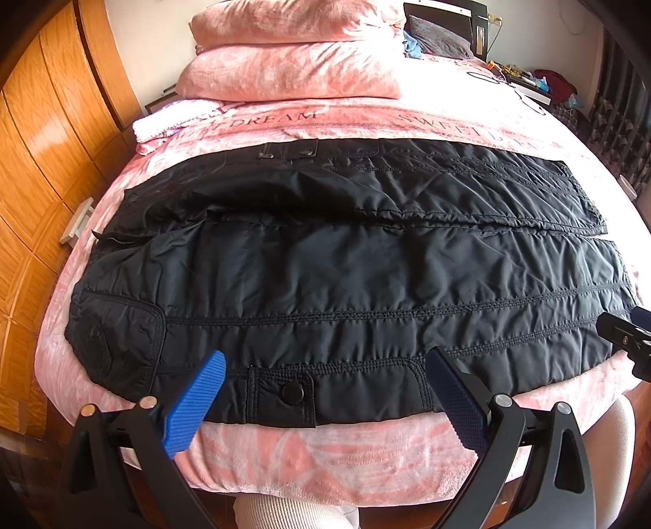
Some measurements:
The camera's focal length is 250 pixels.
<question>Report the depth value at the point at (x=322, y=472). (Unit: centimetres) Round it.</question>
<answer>15 cm</answer>
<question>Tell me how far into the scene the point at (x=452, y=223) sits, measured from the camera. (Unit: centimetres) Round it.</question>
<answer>25 cm</answer>
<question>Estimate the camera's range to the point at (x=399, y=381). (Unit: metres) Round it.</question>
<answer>0.18 m</answer>
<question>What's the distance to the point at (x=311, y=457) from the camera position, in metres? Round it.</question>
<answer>0.16 m</answer>
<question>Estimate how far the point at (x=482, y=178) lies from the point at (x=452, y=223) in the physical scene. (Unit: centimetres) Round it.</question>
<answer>12 cm</answer>
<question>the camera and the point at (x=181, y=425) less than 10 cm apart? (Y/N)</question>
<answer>Y</answer>
